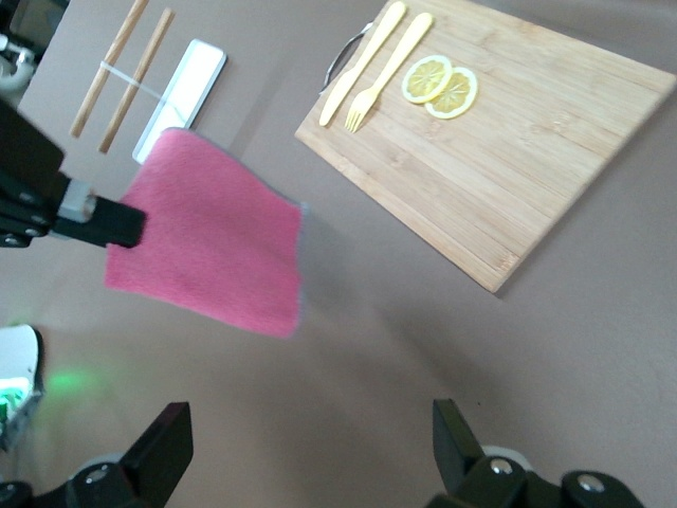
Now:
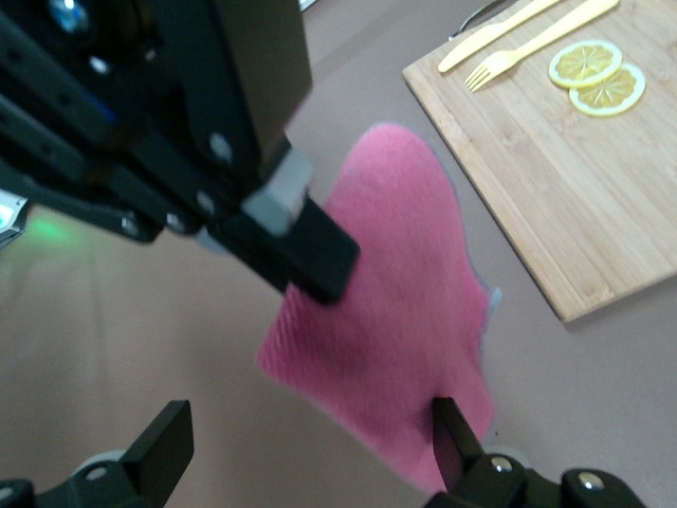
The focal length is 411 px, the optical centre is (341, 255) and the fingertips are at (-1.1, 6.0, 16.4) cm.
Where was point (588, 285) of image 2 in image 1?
[496, 257]
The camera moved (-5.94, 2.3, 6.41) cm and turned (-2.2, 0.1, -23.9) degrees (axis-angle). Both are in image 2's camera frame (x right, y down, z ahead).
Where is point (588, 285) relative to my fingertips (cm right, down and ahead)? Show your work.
Same point in image 1: (496, 257)
Lens distortion: small
Without the rotation = (496, 257) rotated by (2.2, -0.1, 23.9) degrees = (484, 304)
Disparity in x = 484 - 588 = -104 px
Pixels from centre = 484 - 341 = 143 px
Depth = (focal length · move right - pixels from centre · move ahead) / disparity = (411 · (-5.94) - 143 · 6.41) / (-104) = (-2441.34 - 916.63) / (-104) = -3357.97 / (-104) = 32.3 cm
Right of the camera ≈ 19.7 cm
Down from the camera ≈ 2.3 cm
Offset = (right, down, depth) - fingertips = (19.7, 2.3, 32.3) - (-1.1, 6.0, 16.4) = (20.8, -3.7, 15.9) cm
Is that point where the fingertips would close? no
